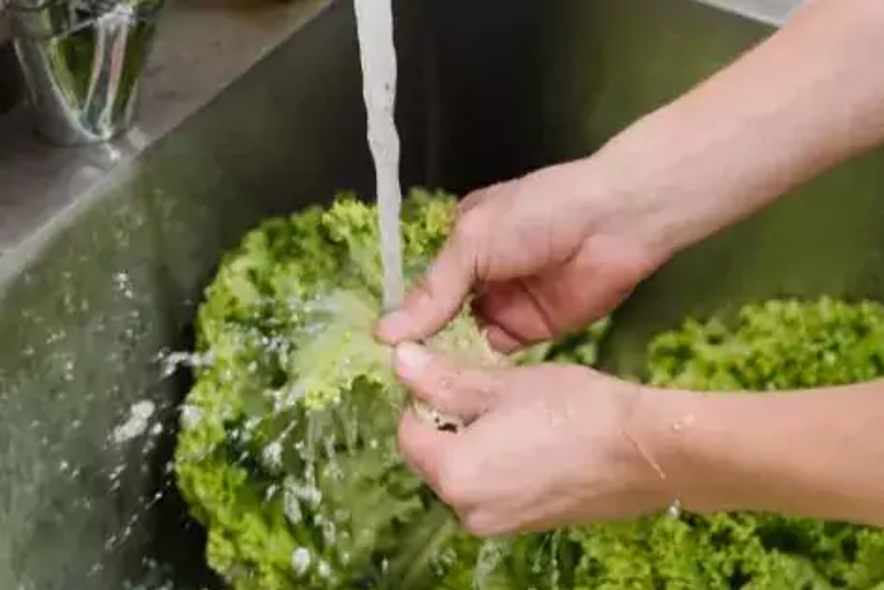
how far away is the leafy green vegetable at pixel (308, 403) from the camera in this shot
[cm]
126.1 cm

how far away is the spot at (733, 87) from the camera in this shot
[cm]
116.8 cm

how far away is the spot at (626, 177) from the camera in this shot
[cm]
118.6 cm

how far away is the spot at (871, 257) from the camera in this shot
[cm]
135.6 cm

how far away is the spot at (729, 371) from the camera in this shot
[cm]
132.5 cm

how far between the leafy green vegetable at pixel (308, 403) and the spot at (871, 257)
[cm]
33.7 cm

